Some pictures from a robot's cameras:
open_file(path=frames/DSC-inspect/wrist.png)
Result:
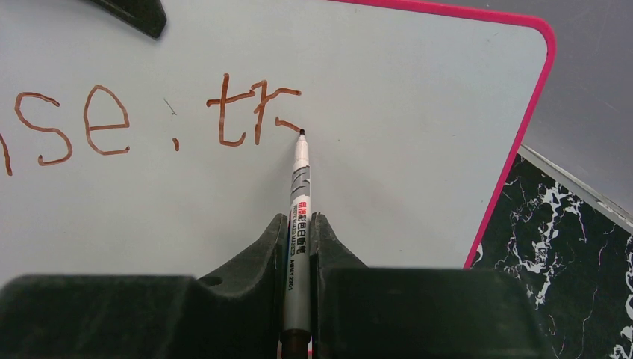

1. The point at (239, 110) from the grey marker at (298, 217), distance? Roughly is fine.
About 9 cm
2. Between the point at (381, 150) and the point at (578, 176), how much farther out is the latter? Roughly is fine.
About 27 cm
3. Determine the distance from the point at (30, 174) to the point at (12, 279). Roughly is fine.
About 9 cm
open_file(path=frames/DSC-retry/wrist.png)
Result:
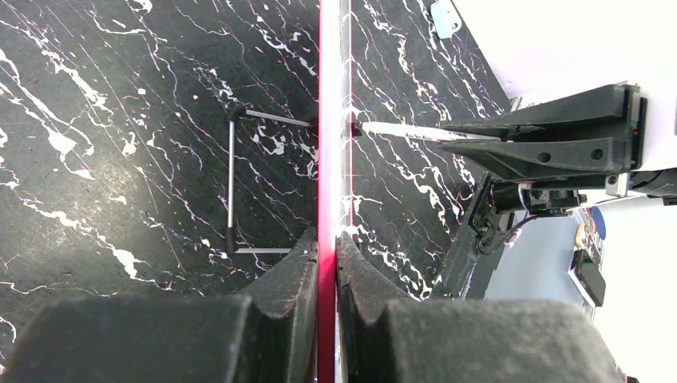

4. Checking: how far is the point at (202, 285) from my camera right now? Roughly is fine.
About 32 cm
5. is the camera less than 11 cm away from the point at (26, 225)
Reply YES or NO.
NO
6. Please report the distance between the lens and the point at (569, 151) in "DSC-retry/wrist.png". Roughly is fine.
About 24 cm
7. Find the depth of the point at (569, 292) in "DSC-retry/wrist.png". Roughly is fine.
About 82 cm
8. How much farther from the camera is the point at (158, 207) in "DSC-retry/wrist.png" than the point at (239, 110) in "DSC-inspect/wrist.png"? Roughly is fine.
12 cm
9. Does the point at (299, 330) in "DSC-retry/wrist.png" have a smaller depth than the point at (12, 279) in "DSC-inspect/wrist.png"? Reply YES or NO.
YES
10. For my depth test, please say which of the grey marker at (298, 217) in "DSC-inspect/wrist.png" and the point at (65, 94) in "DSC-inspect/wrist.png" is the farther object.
The point at (65, 94) in "DSC-inspect/wrist.png"
